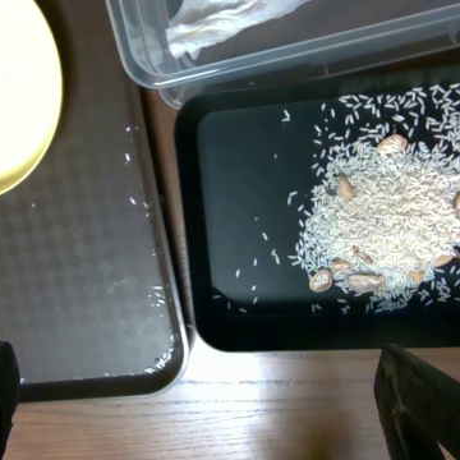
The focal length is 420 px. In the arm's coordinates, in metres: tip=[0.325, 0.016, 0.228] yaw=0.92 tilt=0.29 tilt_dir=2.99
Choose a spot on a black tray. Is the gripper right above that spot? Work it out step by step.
Black tray: pixel (239, 183)
Spot straight below the gripper: (236, 220)
Offset right in the image ≈ 0.002 m
Offset up in the image ≈ 0.030 m
Image right, in the arm's axes = (cos(yaw), sin(yaw)) = (cos(0.92), sin(0.92)) = (0.606, 0.796)
Image up, in the arm's axes = (-sin(yaw), cos(yaw)) = (-0.796, 0.606)
Move = offset right * image right + offset up * image up = 0.002 * (0.606, 0.796) + 0.030 * (-0.796, 0.606) = (-0.023, 0.020) m
Target = tip + move = (0.325, 0.016) + (-0.023, 0.020) = (0.302, 0.036) m
Length of the move = sqrt((-0.023)^2 + 0.020^2) = 0.030 m
Lined up (within 0.02 m)? 0.030 >= 0.02, so no
